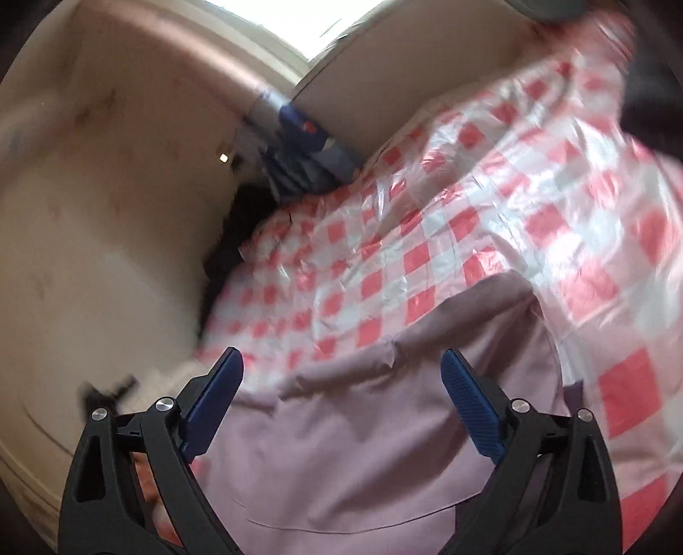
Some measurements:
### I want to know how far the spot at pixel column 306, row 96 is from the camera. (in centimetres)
Depth: 78.8 centimetres.

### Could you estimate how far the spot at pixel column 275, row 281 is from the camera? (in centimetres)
Roughly 81.1 centimetres from the viewpoint.

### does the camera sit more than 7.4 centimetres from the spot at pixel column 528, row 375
yes

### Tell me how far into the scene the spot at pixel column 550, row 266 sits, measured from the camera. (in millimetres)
225 millimetres, roughly.

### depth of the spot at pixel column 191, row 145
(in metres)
Its depth is about 1.013 metres.

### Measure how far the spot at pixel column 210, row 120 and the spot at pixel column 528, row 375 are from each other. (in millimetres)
roughly 1144 millimetres

